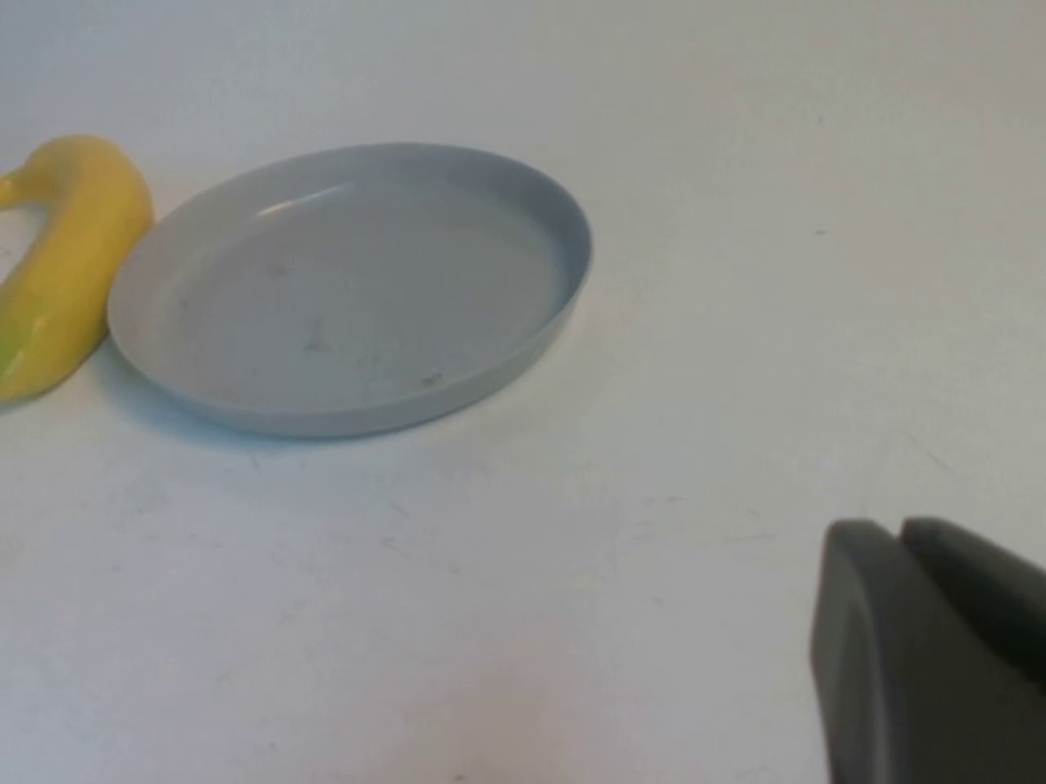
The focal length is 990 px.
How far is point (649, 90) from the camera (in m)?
0.542
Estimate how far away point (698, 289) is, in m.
0.400
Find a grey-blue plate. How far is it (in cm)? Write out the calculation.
Location: (352, 294)
Edges: (109, 327), (590, 258)
Size in the image = √((590 - 109)² + (327 - 258)²) = 486 px
Physical size ≈ 19.0 cm
Distance = focal length × physical size / size in the image = 990 × 19.0 / 486 = 38.7 cm
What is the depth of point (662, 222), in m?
0.440
